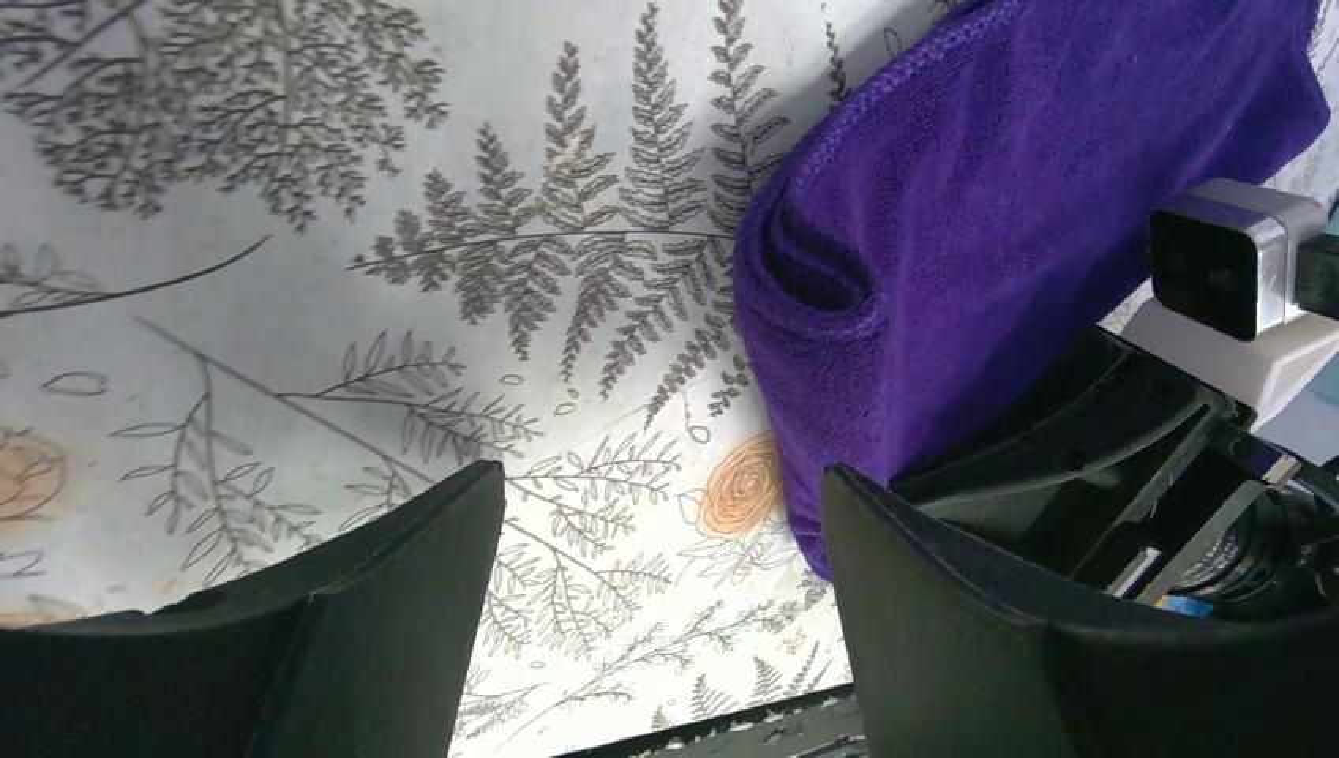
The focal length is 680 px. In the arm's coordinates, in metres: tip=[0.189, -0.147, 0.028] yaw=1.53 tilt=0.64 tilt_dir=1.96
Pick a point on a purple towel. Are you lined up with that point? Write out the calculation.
Purple towel: pixel (941, 245)
Spot straight below the gripper: (604, 415)
Offset right in the picture ~ 0.109 m
Offset up in the picture ~ 0.021 m
Picture right, in the arm's axes = (cos(yaw), sin(yaw)) = (cos(1.53), sin(1.53)) = (0.041, 0.999)
Picture up, in the arm's axes = (-sin(yaw), cos(yaw)) = (-0.999, 0.041)
Move = offset right * picture right + offset up * picture up = 0.109 * (0.041, 0.999) + 0.021 * (-0.999, 0.041) = (-0.017, 0.110) m
Goal = tip + move = (0.189, -0.147) + (-0.017, 0.110) = (0.172, -0.037) m
Distance to move = sqrt((-0.017)**2 + 0.110**2) = 0.111 m
Lined up (within 0.02 m)? 0.111 >= 0.02, so no
